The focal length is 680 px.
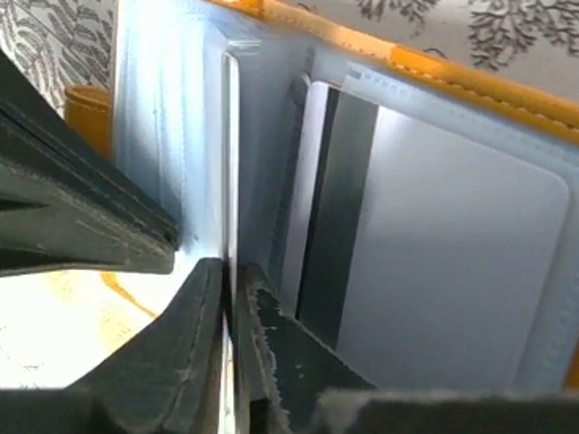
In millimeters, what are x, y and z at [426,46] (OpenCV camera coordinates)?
(27, -34, 139)

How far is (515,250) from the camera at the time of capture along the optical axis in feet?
0.393

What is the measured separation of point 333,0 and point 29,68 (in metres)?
0.126

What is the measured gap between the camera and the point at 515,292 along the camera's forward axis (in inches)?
4.80

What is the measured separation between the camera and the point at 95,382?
80mm

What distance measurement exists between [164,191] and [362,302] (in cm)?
6.4

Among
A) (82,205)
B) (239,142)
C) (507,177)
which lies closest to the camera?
(507,177)

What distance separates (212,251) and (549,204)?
8.7 cm

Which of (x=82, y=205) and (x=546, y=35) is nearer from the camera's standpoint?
(x=546, y=35)

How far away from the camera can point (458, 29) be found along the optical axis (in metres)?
0.134

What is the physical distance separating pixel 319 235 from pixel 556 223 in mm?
51

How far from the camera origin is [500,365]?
0.127 m

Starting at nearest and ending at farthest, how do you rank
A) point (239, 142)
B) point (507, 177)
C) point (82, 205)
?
point (507, 177) → point (239, 142) → point (82, 205)

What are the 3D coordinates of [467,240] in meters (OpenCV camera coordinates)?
(0.032, 0.004, 0.125)

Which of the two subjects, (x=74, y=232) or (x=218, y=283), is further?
(x=74, y=232)

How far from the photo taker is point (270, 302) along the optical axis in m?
0.115

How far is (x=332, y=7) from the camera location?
0.150 meters

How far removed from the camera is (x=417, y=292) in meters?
0.136

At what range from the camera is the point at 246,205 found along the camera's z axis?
149mm

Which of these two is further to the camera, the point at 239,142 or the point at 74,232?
the point at 74,232

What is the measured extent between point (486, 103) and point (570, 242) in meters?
0.027

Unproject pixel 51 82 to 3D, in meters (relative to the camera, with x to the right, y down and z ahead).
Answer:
(-0.079, -0.045, 0.220)
